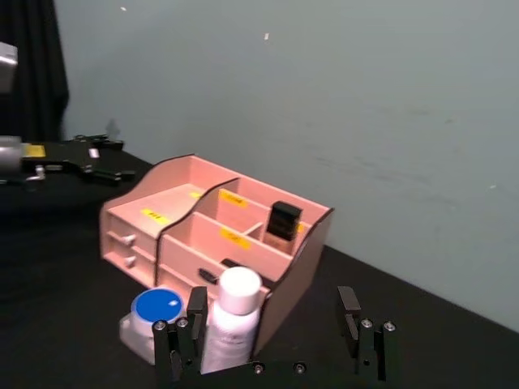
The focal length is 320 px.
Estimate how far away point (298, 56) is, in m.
0.590
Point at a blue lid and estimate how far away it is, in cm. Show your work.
Location: (156, 304)
Endpoints: (132, 305), (182, 305)
Span in pixels = 182 - 132 = 50 px
True span ≈ 5.2 cm
Distance from the camera = focal length * true span / span in pixels = 320 * 5.2 / 50 = 33.3 cm
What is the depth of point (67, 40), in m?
0.958
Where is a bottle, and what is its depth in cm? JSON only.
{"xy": [235, 311], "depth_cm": 26.7}
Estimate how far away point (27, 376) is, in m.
0.311
